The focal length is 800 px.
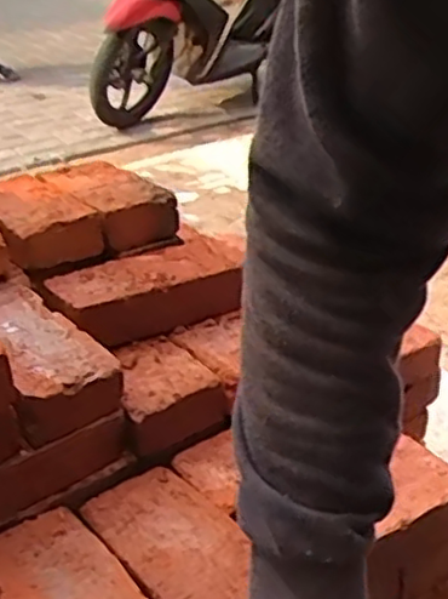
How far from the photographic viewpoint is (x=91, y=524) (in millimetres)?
557

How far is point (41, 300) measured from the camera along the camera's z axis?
0.655m

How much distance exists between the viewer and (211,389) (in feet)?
2.039

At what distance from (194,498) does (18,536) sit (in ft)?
0.411

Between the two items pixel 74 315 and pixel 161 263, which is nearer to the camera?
pixel 74 315

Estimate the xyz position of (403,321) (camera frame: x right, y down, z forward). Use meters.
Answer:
(0.082, 0.010, 0.363)

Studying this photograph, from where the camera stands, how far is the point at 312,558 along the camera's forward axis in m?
0.358

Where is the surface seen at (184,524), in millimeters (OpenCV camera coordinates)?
(-27, 157, 548)

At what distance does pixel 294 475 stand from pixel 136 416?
10.12 inches

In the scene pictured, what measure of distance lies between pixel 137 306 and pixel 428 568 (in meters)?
0.307

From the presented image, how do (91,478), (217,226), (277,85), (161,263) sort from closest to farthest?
(277,85) < (91,478) < (161,263) < (217,226)

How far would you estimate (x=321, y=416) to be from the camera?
0.351 meters

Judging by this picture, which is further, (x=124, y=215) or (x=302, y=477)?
(x=124, y=215)

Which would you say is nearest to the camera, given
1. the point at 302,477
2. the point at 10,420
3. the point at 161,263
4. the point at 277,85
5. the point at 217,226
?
the point at 277,85

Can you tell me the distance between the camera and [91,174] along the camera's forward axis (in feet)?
2.678

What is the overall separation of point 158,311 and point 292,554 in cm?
34.4

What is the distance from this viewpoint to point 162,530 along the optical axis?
21.39 inches

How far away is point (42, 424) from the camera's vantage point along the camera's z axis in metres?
0.554

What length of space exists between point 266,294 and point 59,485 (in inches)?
12.18

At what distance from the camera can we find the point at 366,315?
0.347 metres

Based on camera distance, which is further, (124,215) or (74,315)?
(124,215)

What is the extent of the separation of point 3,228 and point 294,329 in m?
0.427

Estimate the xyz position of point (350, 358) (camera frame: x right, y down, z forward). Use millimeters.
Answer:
(55, 26, 347)
